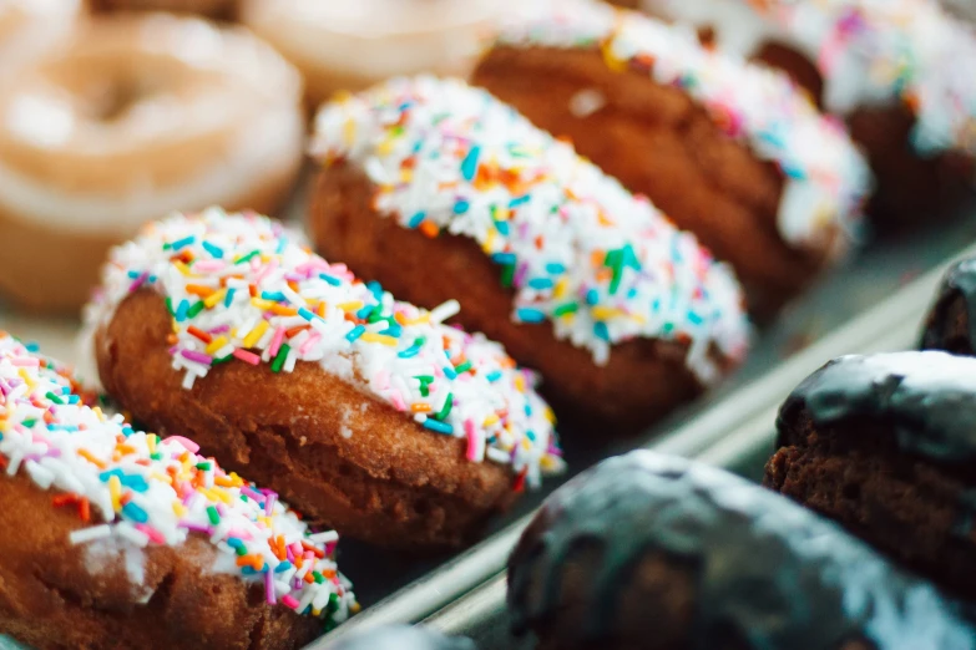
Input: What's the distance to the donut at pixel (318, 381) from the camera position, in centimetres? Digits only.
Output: 26.8
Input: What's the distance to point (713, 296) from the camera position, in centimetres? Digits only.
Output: 33.0
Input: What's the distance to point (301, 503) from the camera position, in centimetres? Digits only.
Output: 27.5
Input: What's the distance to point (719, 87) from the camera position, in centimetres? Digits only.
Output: 35.5
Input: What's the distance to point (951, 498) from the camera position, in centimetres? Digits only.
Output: 23.2
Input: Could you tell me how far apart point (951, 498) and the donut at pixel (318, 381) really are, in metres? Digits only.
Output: 0.106
